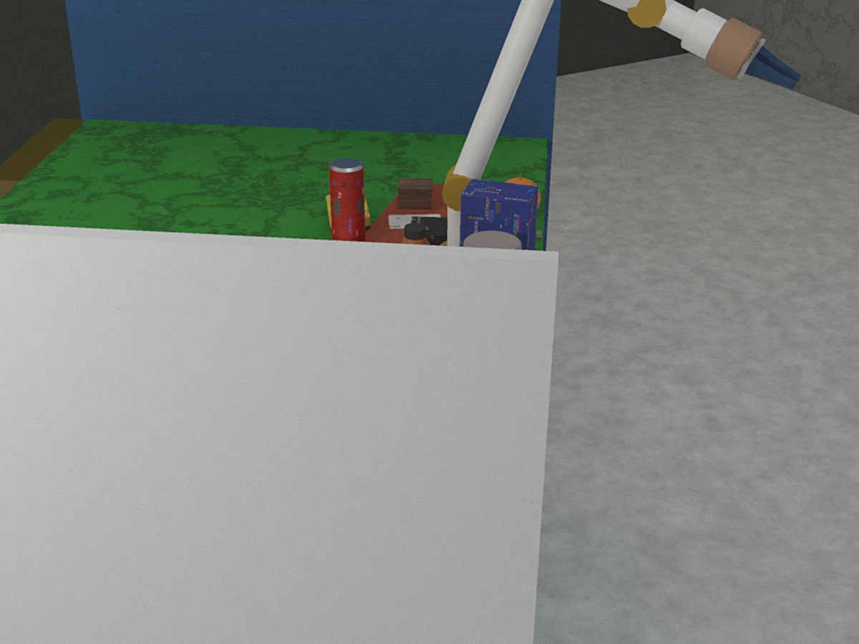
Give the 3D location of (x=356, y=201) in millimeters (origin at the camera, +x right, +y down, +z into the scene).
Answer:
(-111, -185, 1789)

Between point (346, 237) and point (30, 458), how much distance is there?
724 mm

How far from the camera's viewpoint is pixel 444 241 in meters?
1.819

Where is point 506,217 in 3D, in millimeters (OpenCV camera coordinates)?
(105, -143, 1599)

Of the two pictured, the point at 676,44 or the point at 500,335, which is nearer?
the point at 500,335

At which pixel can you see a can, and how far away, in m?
[347, 199], 1.782 m

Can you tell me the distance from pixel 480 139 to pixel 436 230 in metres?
0.223

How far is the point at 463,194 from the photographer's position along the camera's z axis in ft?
5.253

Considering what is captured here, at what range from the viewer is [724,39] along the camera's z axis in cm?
155.9

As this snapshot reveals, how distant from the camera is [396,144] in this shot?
224.0 centimetres

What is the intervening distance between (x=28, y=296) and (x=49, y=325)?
0.035 m

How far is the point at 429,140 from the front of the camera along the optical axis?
7.421ft

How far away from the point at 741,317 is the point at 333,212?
6.708 ft

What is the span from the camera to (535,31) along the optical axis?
1569 mm

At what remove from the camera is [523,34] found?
5.146 feet

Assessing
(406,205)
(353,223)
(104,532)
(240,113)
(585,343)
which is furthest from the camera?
(585,343)

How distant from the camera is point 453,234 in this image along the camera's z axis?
1725 mm

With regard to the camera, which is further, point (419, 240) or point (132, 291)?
point (419, 240)
